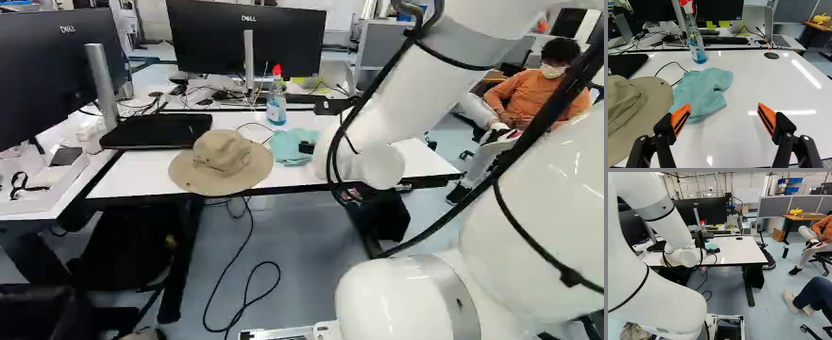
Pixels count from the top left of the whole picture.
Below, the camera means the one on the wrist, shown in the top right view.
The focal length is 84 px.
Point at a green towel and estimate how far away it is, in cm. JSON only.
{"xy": [704, 91], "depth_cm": 26.9}
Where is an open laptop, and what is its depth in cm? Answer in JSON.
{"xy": [785, 41], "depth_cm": 65.9}
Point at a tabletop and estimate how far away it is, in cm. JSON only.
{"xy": [751, 87], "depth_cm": 33.3}
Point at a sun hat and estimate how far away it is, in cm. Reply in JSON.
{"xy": [650, 104], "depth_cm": 25.7}
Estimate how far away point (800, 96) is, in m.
0.303
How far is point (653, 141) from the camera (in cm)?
10.2
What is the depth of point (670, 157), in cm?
8.3
